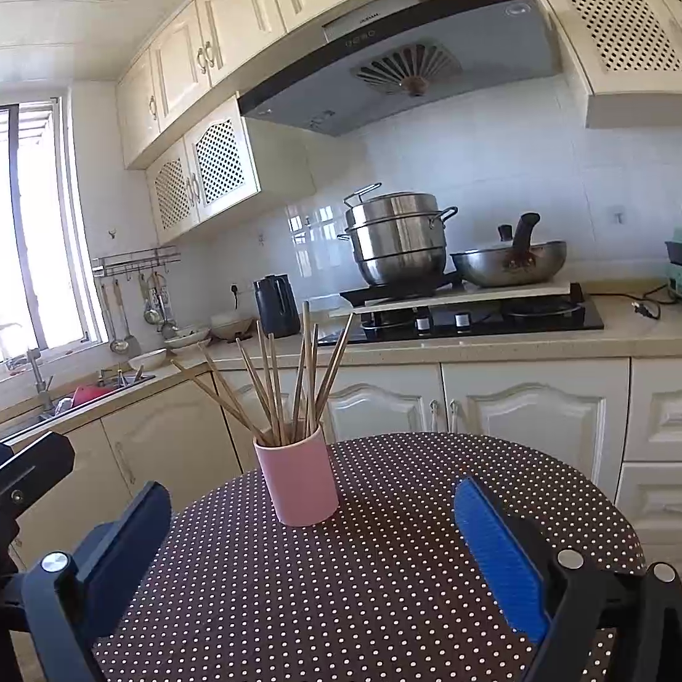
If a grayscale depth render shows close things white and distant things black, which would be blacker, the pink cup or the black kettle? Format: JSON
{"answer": "the black kettle"}
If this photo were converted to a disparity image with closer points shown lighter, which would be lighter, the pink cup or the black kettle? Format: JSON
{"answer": "the pink cup"}
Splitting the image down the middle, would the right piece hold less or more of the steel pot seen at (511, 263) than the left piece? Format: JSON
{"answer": "more"}
